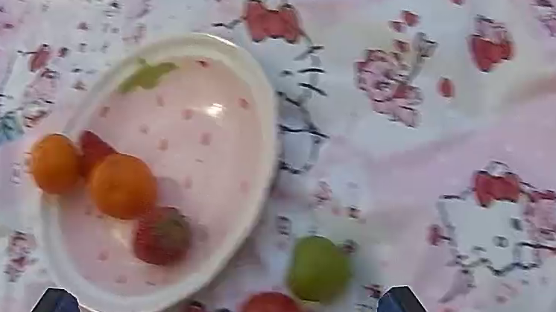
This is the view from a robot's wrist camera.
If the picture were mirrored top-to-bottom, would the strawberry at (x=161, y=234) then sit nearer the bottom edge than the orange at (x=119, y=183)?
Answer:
no
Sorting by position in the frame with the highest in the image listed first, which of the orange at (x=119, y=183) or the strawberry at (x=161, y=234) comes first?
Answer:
the orange
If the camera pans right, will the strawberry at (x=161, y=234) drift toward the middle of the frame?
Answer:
no
